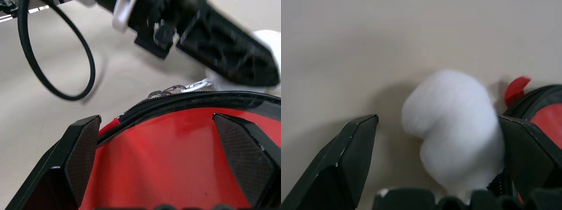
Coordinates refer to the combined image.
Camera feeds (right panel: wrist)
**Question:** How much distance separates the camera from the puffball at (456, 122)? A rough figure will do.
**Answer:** Close to 8cm.

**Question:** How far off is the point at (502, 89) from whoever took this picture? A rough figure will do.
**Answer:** It's about 14cm away.

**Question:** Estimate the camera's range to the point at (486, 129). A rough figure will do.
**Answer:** About 8cm.

